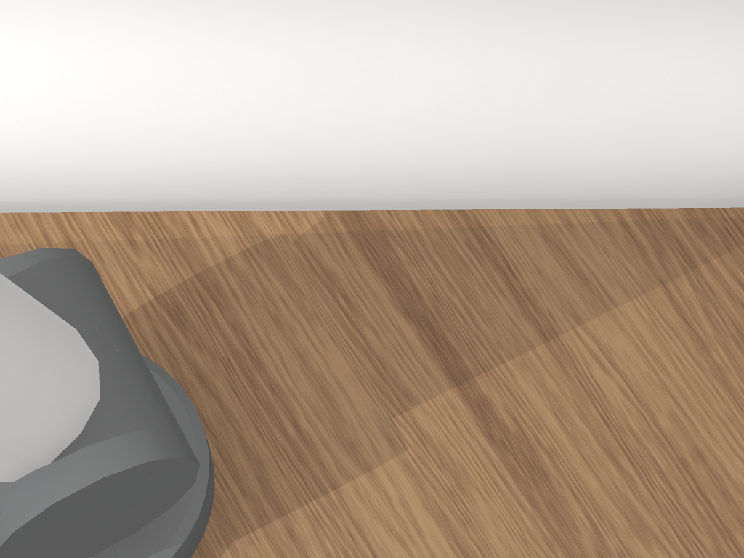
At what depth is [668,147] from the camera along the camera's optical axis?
41.9 cm

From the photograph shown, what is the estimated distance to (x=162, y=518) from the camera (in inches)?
29.06

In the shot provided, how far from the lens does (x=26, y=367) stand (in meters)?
0.584

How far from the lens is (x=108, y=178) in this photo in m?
0.384

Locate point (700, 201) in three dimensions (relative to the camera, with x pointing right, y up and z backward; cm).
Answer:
(7.6, 1.8, -44.4)

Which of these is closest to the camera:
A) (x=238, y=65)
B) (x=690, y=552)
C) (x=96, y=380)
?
(x=238, y=65)

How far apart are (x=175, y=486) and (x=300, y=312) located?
0.143m

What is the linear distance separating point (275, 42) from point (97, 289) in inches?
12.39

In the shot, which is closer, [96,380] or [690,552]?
[96,380]

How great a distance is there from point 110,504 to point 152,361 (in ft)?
0.370

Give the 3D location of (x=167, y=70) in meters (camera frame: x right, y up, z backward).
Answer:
(-0.040, 0.041, -0.375)

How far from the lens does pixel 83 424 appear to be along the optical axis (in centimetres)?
63.9

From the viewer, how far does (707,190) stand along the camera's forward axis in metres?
0.435

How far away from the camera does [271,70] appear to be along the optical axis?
1.254 feet

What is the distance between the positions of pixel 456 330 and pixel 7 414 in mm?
263

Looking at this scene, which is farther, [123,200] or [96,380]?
[96,380]

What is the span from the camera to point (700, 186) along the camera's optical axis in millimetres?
433

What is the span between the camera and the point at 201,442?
2.465 ft

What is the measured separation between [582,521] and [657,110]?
384mm

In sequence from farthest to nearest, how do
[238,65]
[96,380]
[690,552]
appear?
1. [690,552]
2. [96,380]
3. [238,65]

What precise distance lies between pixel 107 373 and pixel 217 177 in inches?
10.82

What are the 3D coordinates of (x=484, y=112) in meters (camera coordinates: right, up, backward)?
(0.023, 0.035, -0.400)
